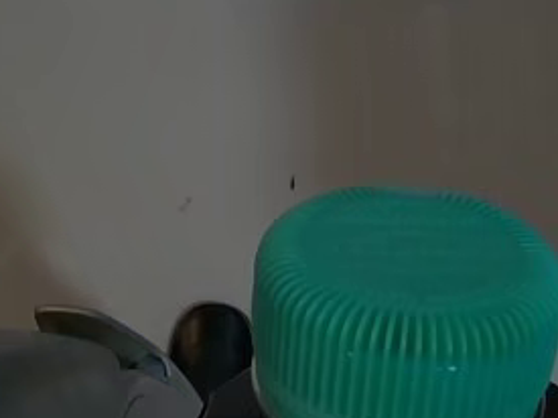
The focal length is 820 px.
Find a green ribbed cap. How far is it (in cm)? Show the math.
Location: (408, 307)
Edge pixels: (253, 322), (557, 342)
Span in the image = sqrt((557 - 253)^2 + (342 - 322)^2) = 305 px
True span ≈ 2.7 cm
Distance from the camera = focal length * true span / span in the image = 820 * 2.7 / 305 = 7.3 cm
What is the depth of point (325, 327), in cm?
6.7
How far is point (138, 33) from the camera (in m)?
0.66
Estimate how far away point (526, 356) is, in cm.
6.9
